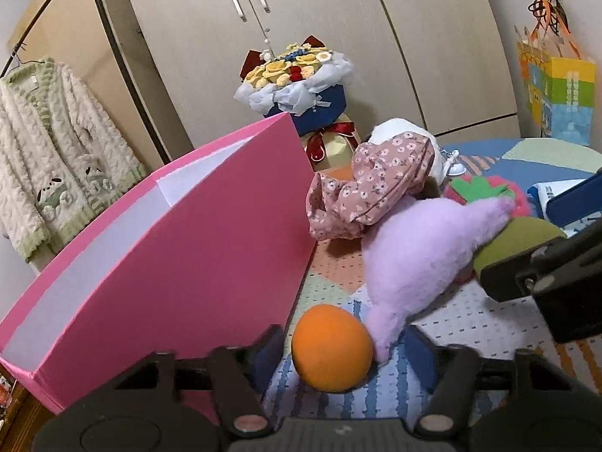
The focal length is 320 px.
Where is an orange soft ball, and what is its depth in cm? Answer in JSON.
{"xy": [332, 347], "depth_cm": 14.1}
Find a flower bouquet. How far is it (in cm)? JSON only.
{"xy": [303, 81], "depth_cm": 57.6}
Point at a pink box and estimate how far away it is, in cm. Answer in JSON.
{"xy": [200, 258], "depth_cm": 13.8}
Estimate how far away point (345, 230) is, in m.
0.21
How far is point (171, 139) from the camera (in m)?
1.01
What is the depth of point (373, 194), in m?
0.18
